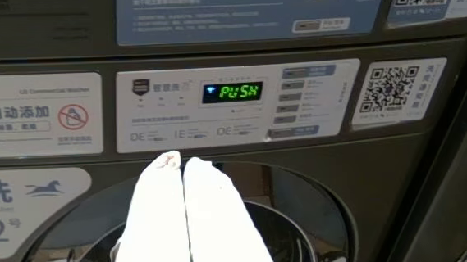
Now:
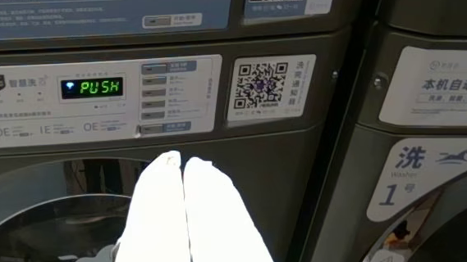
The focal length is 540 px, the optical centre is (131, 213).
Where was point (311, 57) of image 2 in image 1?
[442, 61]
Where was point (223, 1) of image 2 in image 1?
[373, 5]
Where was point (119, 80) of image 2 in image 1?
[259, 85]
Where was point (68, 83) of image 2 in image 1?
[209, 88]
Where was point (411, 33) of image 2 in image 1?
out of view
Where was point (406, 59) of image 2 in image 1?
out of view
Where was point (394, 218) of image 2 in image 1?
out of view
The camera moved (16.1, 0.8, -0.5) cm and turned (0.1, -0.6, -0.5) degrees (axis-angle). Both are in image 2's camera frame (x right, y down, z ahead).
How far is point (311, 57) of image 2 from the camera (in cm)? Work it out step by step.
In image 1: (442, 61)
Lens distortion: small
Corrected for the turn = (442, 61) rotated by (-0.1, 0.6, 0.5) degrees = (451, 64)
Parallax in x = 451 − 311 = 140 px
Pixels from centre = 451 − 131 = 320 px
Depth = (focal length × move right − pixels from centre × move ahead) ÷ parallax = (540 × 16.1 − 320 × (-0.5)) ÷ 140 = (8694 − (-160)) ÷ 140 = 8854 ÷ 140 = 63.2 cm
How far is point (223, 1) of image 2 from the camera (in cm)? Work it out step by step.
In image 1: (373, 5)
Lens distortion: small
Corrected for the turn = (373, 5) rotated by (-0.1, 0.6, 0.5) degrees = (381, 7)
Parallax in x = 381 − 223 = 158 px
Pixels from centre = 381 − 131 = 250 px
Depth = (focal length × move right − pixels from centre × move ahead) ÷ parallax = (540 × 16.1 − 250 × (-0.5)) ÷ 158 = (8694 − (-125)) ÷ 158 = 8819 ÷ 158 = 55.8 cm
